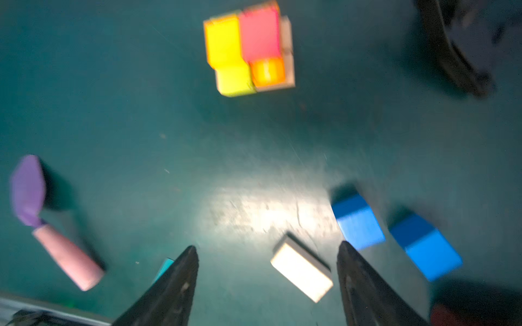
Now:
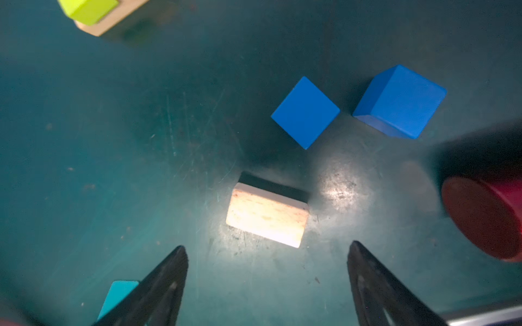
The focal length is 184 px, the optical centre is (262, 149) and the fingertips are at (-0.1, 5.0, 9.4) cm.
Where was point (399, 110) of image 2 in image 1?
[425, 257]
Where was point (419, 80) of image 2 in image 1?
[446, 246]
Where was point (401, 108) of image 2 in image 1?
[427, 257]
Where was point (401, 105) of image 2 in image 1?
[427, 255]
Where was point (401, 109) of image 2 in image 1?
[427, 258]
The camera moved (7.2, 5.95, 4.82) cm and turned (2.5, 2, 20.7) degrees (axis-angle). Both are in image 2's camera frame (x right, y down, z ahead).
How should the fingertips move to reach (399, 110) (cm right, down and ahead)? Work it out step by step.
Match in image 1: (425, 257)
Lens distortion: small, but non-square pixels can throw off triangulation
Depth by eye ≈ 10.4 cm
Right of the camera = (x - centre x) × depth / focal length = (399 - 262) × 10.4 / 184 = 7.7 cm
Down from the camera = (y - centre y) × depth / focal length = (110 - 149) × 10.4 / 184 = -2.2 cm
From the fingertips = (right, down, depth) - fingertips = (7.7, -2.2, 10.4) - (-0.1, 5.0, 9.4) = (7.8, -7.2, 1.0) cm
Would closing now pinch that exact spot? no
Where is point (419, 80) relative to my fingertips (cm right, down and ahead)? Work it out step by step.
Match in image 1: (446, 246)
Lens distortion: small, but non-square pixels can throw off triangulation
Depth by eye ≈ 10.1 cm
Right of the camera ≈ 8.7 cm
Down from the camera ≈ -3.5 cm
From the fingertips = (right, down, depth) - fingertips = (8.7, -3.5, 10.1) - (-0.1, 5.0, 9.4) = (8.8, -8.5, 0.7) cm
Would closing now pinch that exact spot? no
